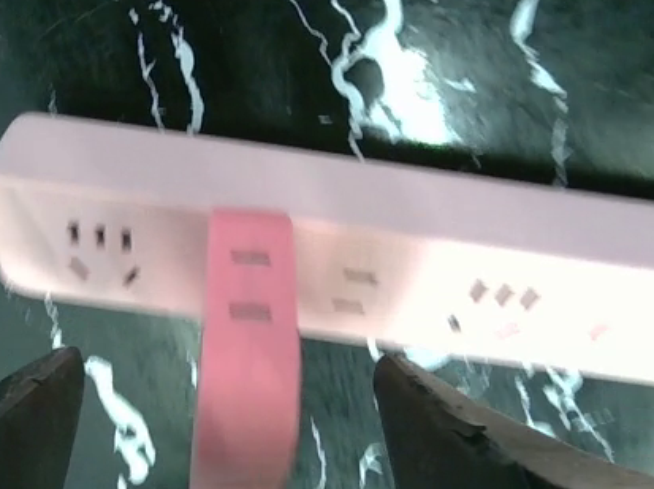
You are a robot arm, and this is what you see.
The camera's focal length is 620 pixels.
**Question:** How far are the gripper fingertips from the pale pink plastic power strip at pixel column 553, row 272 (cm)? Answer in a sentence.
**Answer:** The distance from the fingertips to the pale pink plastic power strip is 8 centimetres.

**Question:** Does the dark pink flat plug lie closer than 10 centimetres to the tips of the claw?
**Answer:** yes

